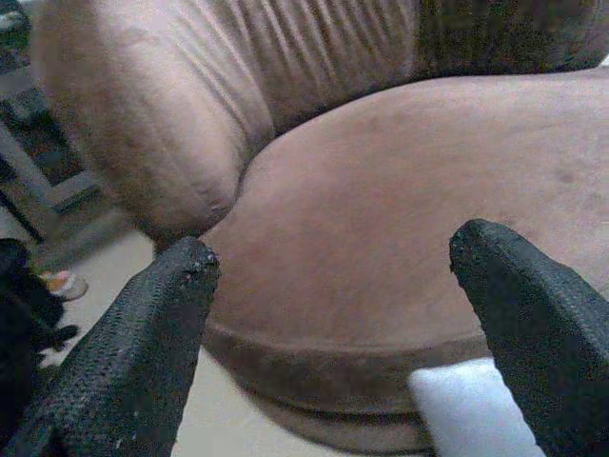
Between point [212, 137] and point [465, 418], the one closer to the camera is point [465, 418].
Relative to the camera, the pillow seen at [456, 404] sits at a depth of 341 mm.
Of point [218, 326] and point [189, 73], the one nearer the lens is point [218, 326].
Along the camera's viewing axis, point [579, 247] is 364 mm out.
